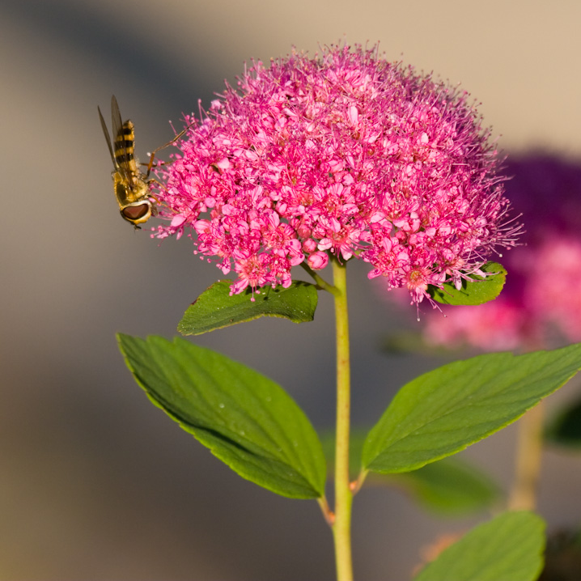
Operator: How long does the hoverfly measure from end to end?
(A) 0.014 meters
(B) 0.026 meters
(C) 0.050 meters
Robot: (A)
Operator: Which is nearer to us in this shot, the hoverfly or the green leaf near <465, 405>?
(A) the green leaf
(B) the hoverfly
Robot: (A)
